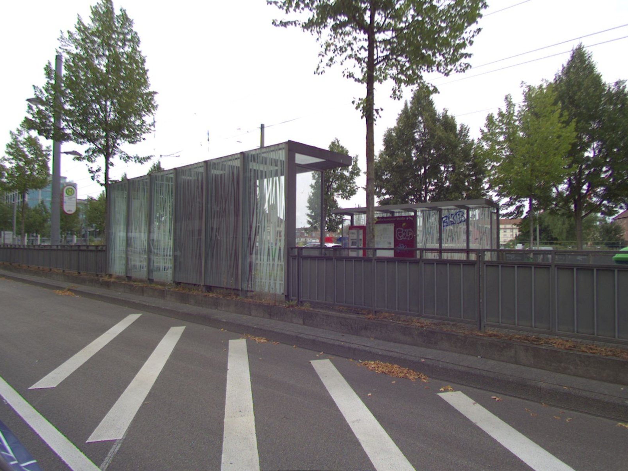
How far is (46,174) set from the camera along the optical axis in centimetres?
1848

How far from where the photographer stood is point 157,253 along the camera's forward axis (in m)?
9.46

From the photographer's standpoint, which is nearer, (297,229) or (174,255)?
(297,229)

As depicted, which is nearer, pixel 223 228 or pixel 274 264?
pixel 274 264

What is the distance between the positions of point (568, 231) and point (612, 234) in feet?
45.2

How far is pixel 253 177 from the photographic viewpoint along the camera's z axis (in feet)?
24.2

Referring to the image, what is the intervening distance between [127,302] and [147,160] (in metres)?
5.68

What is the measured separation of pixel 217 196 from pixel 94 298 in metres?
4.66

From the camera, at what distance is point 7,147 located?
18.4 metres

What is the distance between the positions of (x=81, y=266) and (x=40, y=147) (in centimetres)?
1033

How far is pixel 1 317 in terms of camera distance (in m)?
7.67

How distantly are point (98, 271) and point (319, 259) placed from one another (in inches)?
337

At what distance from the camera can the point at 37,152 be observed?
1859cm

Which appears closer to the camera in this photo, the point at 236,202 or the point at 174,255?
the point at 236,202

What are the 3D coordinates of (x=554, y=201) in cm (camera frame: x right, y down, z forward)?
(1444, -197, 2384)

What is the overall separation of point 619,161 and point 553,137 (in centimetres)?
1286

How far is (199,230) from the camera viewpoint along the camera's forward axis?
8.44 metres

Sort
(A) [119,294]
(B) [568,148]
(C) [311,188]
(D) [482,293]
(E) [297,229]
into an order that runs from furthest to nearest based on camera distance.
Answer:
(C) [311,188], (B) [568,148], (A) [119,294], (E) [297,229], (D) [482,293]

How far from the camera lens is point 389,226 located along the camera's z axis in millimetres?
19012

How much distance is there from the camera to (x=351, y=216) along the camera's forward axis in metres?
20.7

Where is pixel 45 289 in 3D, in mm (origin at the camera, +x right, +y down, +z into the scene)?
(-8567, 1658, 12356)

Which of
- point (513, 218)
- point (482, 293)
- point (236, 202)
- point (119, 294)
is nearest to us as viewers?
point (482, 293)

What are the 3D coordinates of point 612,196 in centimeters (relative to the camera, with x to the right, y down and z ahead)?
(1669, -215, 2221)
